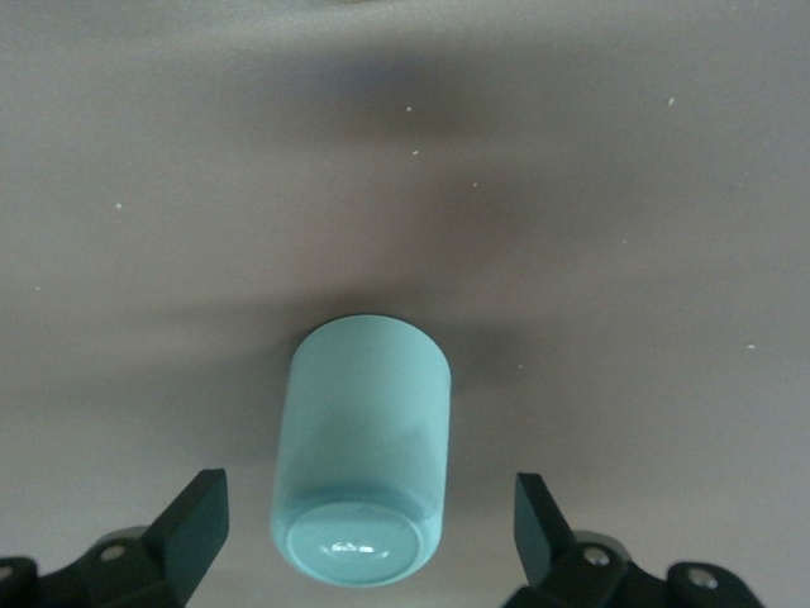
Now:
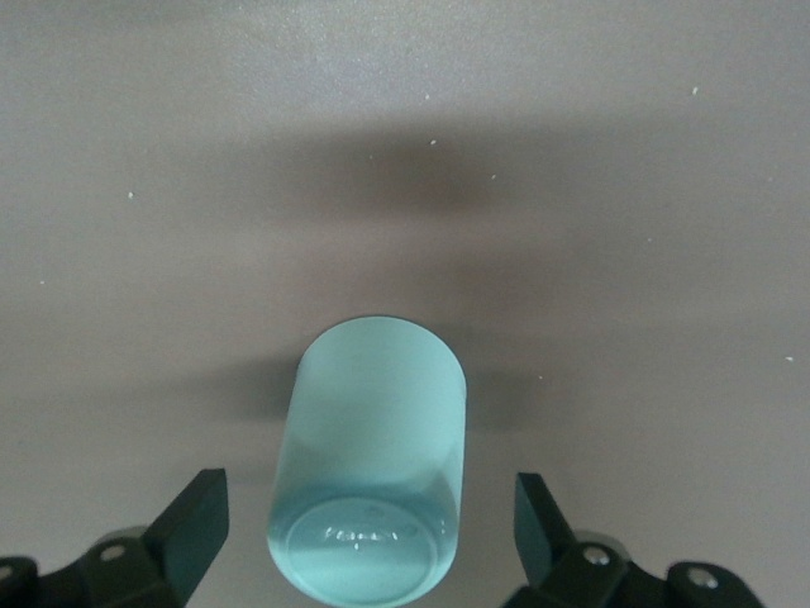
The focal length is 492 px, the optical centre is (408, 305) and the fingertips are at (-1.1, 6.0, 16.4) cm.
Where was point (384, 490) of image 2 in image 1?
[373, 493]
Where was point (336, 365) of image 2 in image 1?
[326, 369]
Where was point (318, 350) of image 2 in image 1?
[308, 351]
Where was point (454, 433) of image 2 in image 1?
[439, 431]
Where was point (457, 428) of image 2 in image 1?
[441, 425]
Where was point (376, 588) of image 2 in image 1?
[370, 570]
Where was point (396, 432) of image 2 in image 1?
[384, 437]
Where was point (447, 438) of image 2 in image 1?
[432, 438]
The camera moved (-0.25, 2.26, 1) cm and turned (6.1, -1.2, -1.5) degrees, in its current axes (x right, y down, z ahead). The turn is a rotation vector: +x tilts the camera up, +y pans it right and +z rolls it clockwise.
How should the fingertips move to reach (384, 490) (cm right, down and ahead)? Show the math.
In image 1: (373, 493)
Lens distortion: small
Without the rotation = (373, 493) rotated by (-6.1, 1.2, 1.5) degrees = (376, 555)
Shift in y = 555 - 490 = 65 px
Pixels from centre = 555 - 305 = 250 px
Depth = (focal length * move down - pixels from centre * move ahead) / shift = (492 * 2.26 - 250 * 1) / 65 = (1111.92 - 250) / 65 = 861.92 / 65 = 13.3 cm
Right of the camera = (x - centre x) * depth / focal length = (384 - 408) * 13.3 / 492 = -0.6 cm
Down from the camera = (y - centre y) * depth / focal length = (490 - 305) * 13.3 / 492 = 5.0 cm
From the fingertips = (right, down, depth) - fingertips = (-0.6, 5.0, 13.3) - (-1.1, 6.0, 16.4) = (0.5, -1.0, -3.1) cm
Is that point where the fingertips would close? maybe
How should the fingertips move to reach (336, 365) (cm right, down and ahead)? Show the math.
In image 1: (326, 369)
Lens distortion: small
Without the rotation = (326, 369) rotated by (-6.1, 1.2, 1.5) degrees = (333, 421)
Shift in y = 421 - 365 = 56 px
Pixels from centre = 421 - 305 = 116 px
Depth = (focal length * move down - pixels from centre * move ahead) / shift = (492 * 2.26 - 116 * 1) / 56 = (1111.92 - 116) / 56 = 995.92 / 56 = 17.8 cm
Right of the camera = (x - centre x) * depth / focal length = (336 - 408) * 17.8 / 492 = -2.6 cm
Down from the camera = (y - centre y) * depth / focal length = (365 - 305) * 17.8 / 492 = 2.2 cm
From the fingertips = (right, down, depth) - fingertips = (-2.6, 2.2, 17.8) - (-1.1, 6.0, 16.4) = (-1.5, -3.8, 1.4) cm
Is that point where the fingertips would close? no
